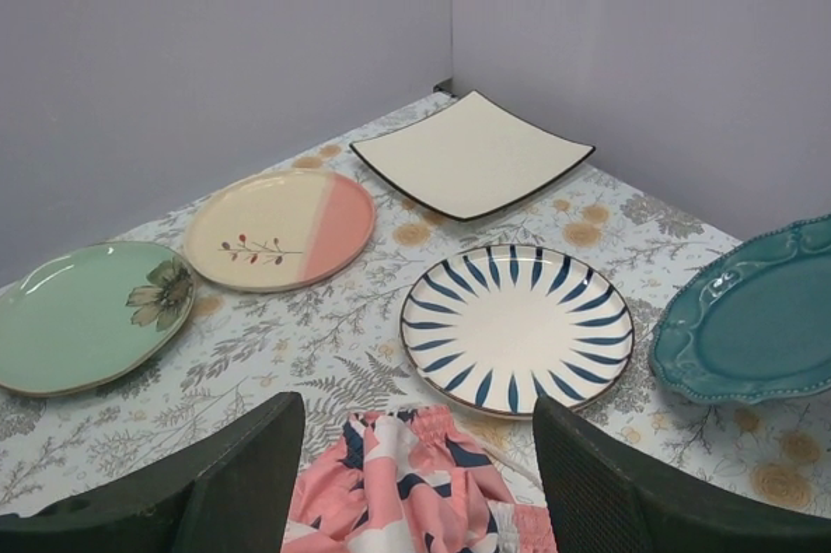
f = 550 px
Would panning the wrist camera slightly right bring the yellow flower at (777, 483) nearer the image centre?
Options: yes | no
yes
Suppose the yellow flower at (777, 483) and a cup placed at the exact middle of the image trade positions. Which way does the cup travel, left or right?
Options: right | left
right
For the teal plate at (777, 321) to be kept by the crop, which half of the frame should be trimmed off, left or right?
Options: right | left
left
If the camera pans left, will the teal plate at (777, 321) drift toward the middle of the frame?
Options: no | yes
no
